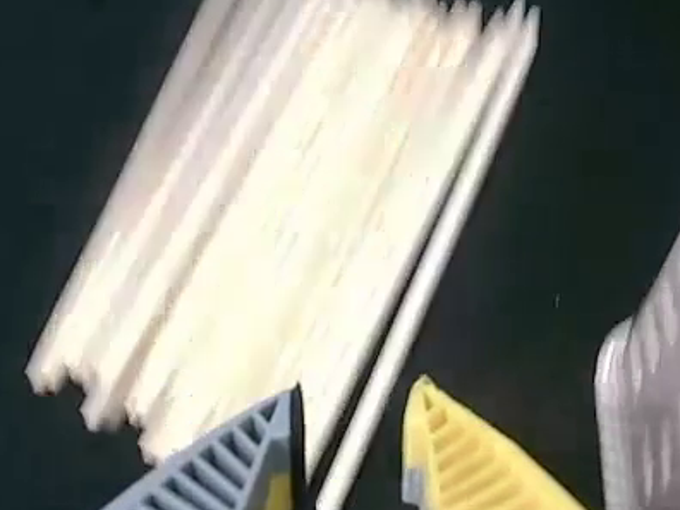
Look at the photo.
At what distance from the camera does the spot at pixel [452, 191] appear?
Somewhere near 255 mm.
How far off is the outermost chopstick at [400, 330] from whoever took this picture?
231 mm from the camera.
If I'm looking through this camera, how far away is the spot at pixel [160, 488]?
Approximately 101 mm.
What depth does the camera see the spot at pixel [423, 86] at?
That's 281 mm.
